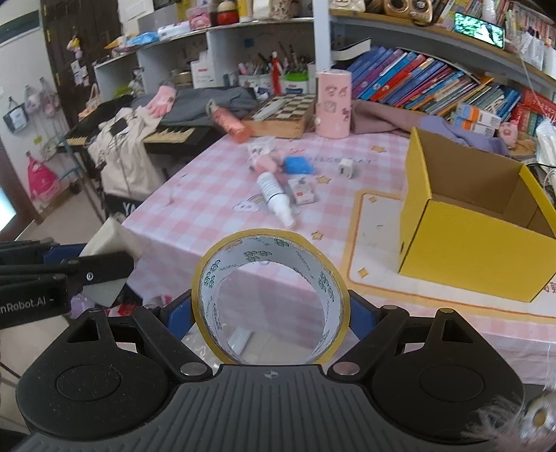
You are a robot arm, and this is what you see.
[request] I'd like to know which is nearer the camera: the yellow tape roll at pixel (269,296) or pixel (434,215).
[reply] pixel (434,215)
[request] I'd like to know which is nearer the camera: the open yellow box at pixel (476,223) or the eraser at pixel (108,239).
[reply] eraser
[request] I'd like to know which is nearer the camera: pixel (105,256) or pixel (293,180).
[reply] pixel (105,256)
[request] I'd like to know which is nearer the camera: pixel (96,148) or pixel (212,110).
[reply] pixel (212,110)
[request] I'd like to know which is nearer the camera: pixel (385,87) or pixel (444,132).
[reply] pixel (444,132)
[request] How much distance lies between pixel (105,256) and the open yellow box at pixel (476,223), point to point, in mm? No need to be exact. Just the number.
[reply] 308
